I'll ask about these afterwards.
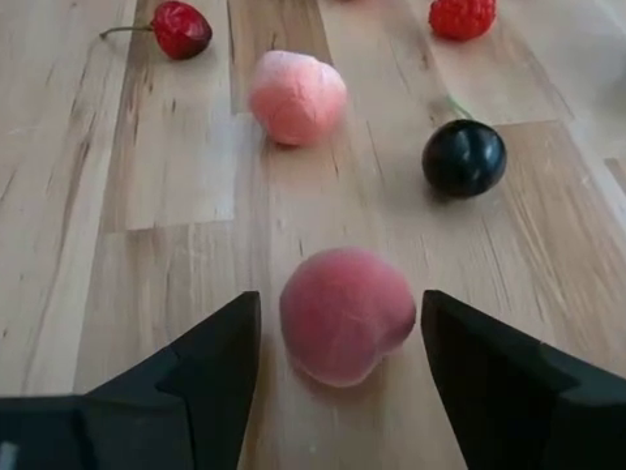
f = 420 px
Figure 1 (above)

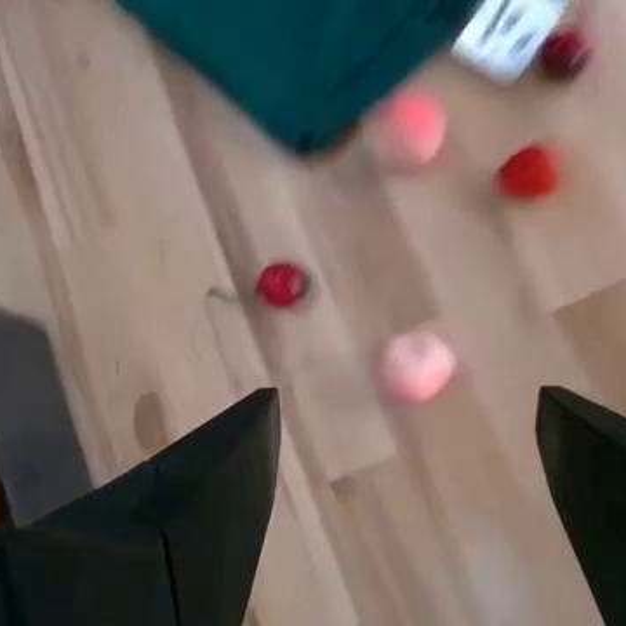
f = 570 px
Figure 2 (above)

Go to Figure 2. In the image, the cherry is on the right.
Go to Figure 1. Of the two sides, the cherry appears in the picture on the left.
